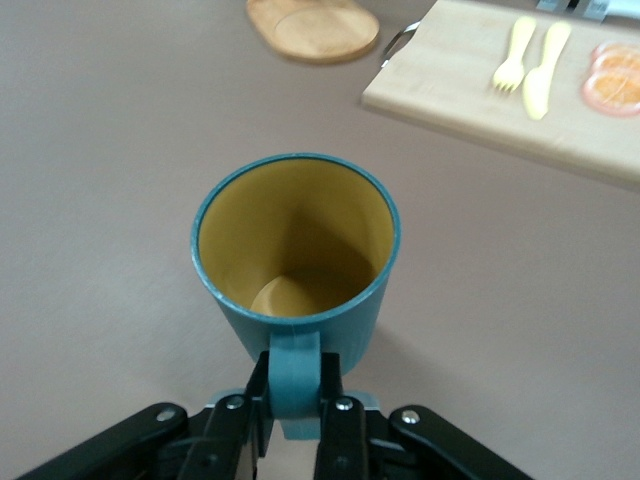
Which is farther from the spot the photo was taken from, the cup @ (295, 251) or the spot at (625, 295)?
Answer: It's the spot at (625, 295).
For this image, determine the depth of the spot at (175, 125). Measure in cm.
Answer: Estimated at 38.9 centimeters.
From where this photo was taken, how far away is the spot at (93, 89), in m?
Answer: Approximately 0.432 meters.
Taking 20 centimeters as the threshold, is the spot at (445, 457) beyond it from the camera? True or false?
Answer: false
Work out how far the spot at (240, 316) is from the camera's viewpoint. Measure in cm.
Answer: About 13.3 centimeters from the camera.
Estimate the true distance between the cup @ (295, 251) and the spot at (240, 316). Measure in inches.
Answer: approx 3.4 inches
